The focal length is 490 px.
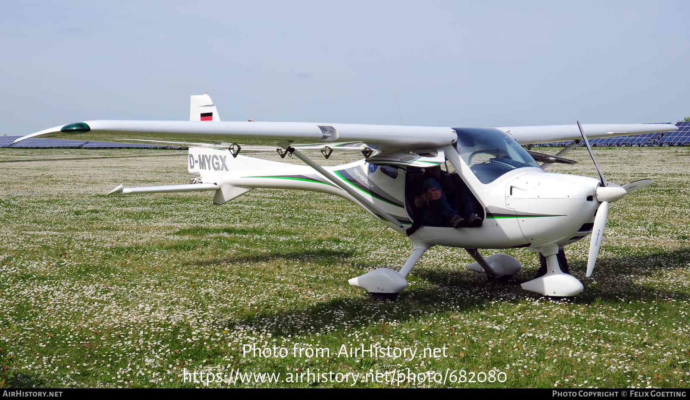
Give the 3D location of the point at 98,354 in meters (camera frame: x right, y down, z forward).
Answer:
(-3.13, 1.95, 6.23)

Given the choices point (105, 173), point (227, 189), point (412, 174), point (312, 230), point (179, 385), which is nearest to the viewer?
point (179, 385)

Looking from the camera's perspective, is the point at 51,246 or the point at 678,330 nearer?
the point at 678,330

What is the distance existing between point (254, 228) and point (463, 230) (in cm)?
886

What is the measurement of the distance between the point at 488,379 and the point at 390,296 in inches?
107

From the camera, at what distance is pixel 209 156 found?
11.0m

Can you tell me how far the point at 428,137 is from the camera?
7426 millimetres

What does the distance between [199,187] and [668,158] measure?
40.5 m

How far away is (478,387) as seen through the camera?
5.20 m

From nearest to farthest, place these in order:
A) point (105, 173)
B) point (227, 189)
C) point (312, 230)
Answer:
1. point (227, 189)
2. point (312, 230)
3. point (105, 173)

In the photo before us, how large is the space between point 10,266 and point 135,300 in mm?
4228

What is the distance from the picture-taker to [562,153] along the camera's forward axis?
9.68 metres

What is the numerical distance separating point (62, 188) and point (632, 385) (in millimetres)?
28544

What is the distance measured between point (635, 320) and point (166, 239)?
1111 centimetres

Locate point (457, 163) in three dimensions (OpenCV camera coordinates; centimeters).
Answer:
(176, -56, 767)

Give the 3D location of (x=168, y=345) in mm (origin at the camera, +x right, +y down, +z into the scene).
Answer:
(-2303, 1901, 6422)

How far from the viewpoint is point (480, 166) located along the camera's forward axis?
7488 millimetres

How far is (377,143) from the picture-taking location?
7512 millimetres

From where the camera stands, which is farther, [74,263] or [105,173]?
[105,173]

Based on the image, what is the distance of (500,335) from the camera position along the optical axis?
6.45 metres

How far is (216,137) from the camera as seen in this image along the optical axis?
6504 mm

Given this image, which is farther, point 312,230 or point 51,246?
point 312,230

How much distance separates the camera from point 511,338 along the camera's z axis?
6.32 metres
